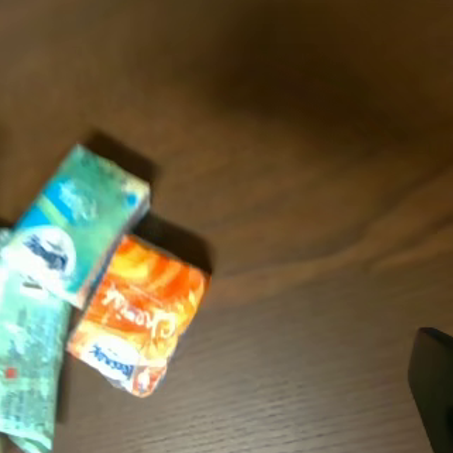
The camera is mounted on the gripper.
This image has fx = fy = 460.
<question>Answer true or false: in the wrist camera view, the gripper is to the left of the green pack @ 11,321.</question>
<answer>false</answer>
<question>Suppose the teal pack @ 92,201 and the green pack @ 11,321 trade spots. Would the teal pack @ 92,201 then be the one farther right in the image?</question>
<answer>no</answer>
